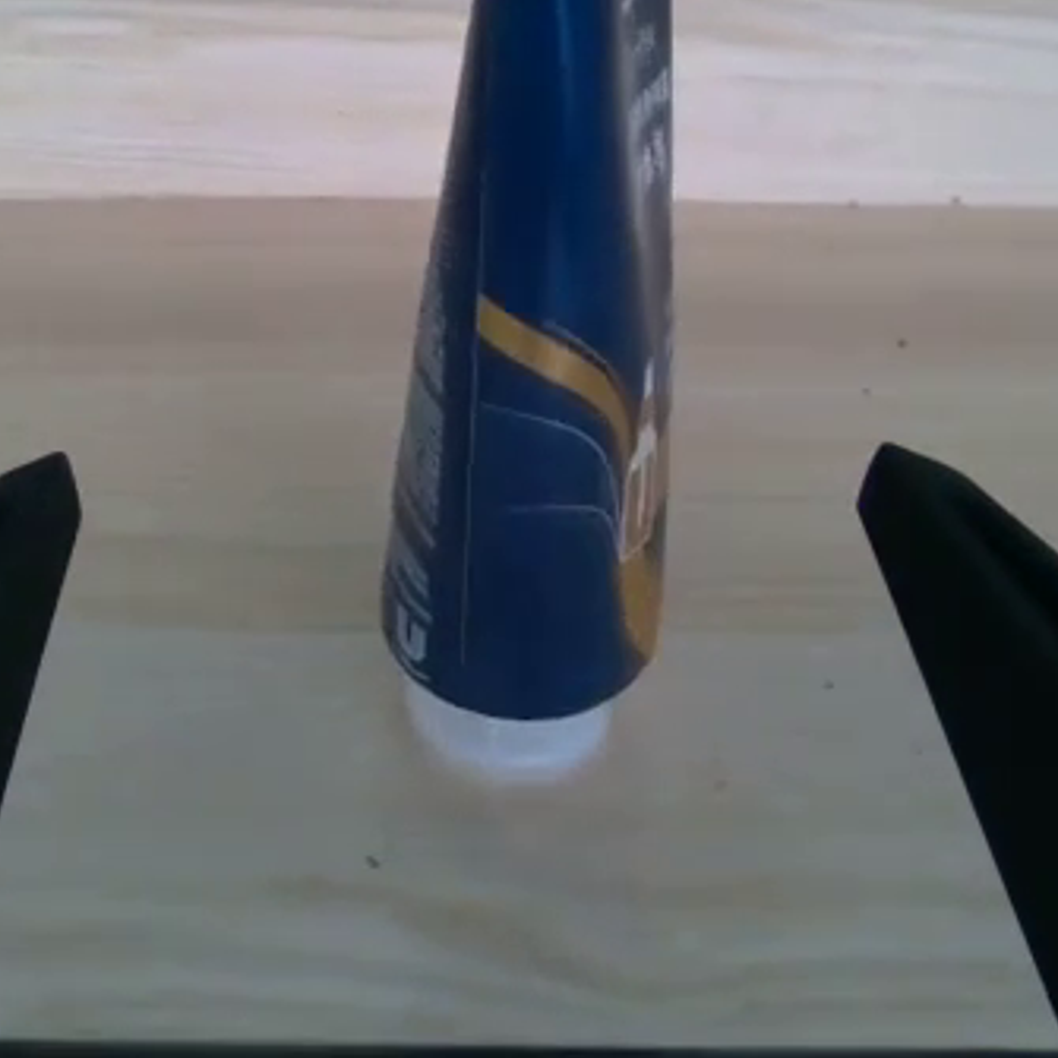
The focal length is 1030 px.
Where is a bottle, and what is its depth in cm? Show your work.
Location: (535, 446)
Endpoints: (416, 361), (672, 373)
Apparent size = sqrt((672 - 416)^2 + (373 - 361)^2) = 256 px
Actual size: about 4.5 cm
Depth = focal length * actual size / apparent size = 1030 * 4.5 / 256 = 18.1 cm
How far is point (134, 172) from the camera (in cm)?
50.9
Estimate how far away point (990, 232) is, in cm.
49.1
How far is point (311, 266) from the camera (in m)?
0.452
